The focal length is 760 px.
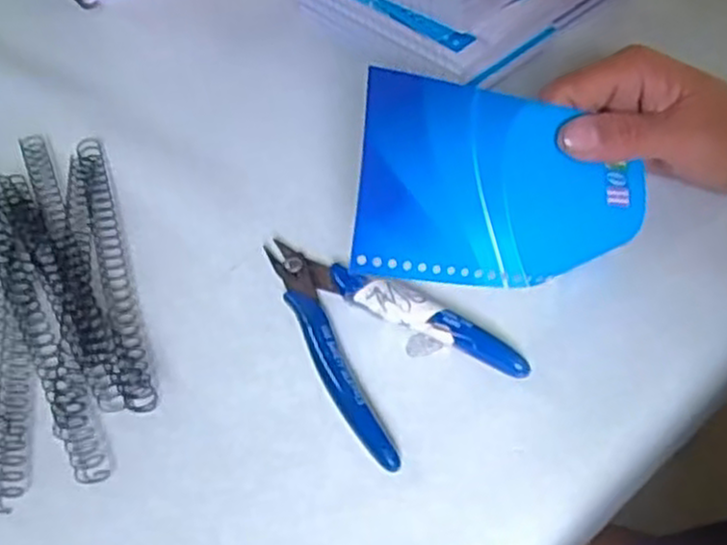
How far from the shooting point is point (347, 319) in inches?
12.97

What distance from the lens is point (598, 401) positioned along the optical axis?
30.2cm

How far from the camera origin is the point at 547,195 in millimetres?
322

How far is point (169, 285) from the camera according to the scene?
0.34 meters

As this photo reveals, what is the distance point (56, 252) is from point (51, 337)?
47mm

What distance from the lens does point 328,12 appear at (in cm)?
43.2

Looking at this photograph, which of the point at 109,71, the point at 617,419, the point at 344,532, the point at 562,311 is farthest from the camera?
the point at 109,71

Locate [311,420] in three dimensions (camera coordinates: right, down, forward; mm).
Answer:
(-21, 58, 301)

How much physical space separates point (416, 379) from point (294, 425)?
0.05 m

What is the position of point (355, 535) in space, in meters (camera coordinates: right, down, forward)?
(-0.003, 0.093, 0.270)

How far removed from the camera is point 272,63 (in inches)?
18.67

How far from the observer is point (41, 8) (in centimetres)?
49.2

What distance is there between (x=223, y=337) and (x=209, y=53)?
0.22 meters

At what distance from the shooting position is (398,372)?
31.3cm

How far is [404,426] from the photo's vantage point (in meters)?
0.30

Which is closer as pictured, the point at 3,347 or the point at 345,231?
the point at 3,347

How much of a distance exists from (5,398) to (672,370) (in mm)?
269

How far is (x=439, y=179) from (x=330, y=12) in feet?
0.58

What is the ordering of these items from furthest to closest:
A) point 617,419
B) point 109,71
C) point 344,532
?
point 109,71 → point 617,419 → point 344,532

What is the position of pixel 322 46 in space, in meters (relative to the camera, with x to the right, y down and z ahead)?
(-0.025, -0.138, 0.466)

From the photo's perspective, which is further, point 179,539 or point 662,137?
point 662,137

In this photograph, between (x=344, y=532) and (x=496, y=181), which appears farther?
(x=496, y=181)

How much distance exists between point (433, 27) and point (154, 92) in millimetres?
169
